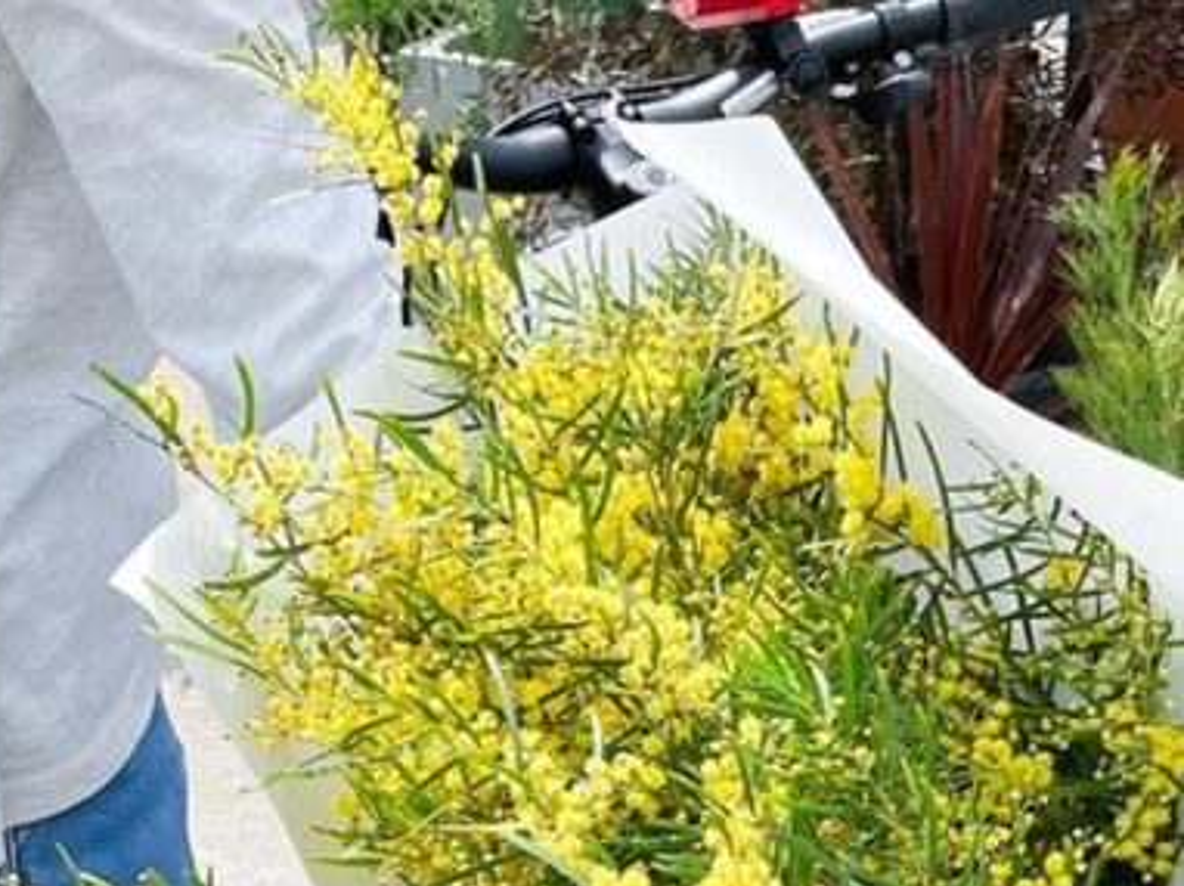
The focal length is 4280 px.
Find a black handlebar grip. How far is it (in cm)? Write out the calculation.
Position in the image: (519, 162)
Edge pixels: (454, 168), (574, 159)
Apparent span = sqrt((574 - 454)**2 + (168 - 159)**2) = 120 px
Real span ~ 7.7 cm
Depth = focal length * real span / apparent span = 4280 * 7.7 / 120 = 274.6 cm
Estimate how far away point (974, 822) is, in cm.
180.1
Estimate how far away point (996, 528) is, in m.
1.904
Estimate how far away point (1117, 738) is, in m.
1.852
